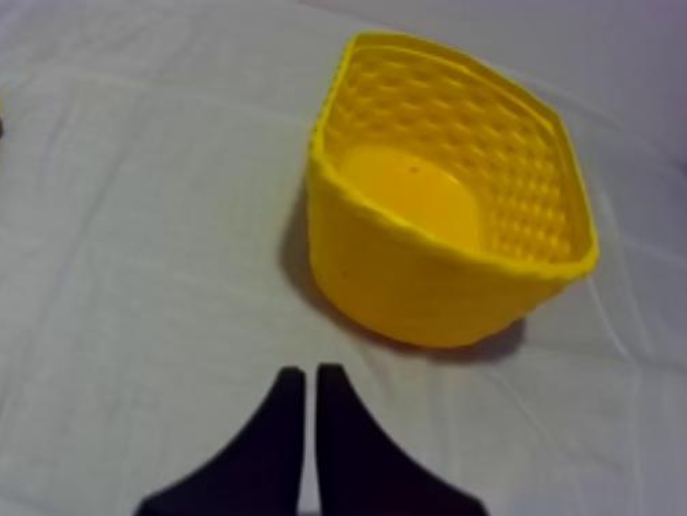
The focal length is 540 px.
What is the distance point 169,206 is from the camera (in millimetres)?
342

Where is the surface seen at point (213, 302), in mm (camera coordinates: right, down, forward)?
(-77, 26, 308)

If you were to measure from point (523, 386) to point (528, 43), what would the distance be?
461 millimetres

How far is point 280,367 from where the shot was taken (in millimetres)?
293

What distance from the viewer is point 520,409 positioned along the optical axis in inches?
12.96

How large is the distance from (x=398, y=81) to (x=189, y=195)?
18.1 centimetres

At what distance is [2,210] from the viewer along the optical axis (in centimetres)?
29.3

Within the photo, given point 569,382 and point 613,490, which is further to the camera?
point 569,382

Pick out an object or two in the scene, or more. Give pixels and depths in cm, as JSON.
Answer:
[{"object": "basket", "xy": [446, 206], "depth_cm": 42.3}]

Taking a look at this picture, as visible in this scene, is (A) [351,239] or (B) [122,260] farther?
(B) [122,260]

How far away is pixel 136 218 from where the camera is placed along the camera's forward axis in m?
0.327

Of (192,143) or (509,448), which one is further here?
(192,143)

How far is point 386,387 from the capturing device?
308 millimetres

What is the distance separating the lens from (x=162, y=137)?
38.1cm

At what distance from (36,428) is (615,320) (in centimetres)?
43.6

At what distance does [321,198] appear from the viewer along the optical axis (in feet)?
0.874

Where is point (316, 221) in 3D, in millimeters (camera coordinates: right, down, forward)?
(-15, -20, 289)

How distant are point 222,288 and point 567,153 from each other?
0.257 metres
